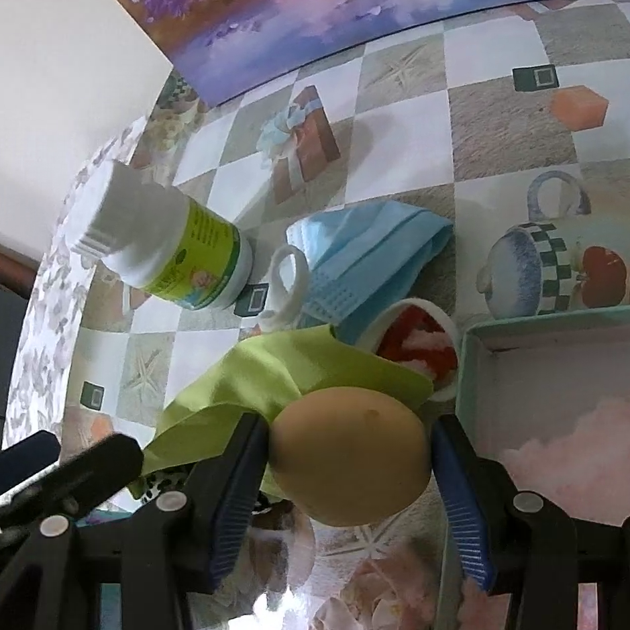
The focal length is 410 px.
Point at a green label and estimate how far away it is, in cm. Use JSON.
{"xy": [200, 269], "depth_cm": 20.6}
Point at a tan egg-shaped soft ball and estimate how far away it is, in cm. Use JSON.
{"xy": [349, 454], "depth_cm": 11.1}
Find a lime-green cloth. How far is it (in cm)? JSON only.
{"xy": [316, 366], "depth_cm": 13.2}
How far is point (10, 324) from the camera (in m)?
1.057
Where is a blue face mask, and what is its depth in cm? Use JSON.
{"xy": [368, 254], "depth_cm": 16.2}
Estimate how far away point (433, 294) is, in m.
0.174
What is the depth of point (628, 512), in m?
0.104
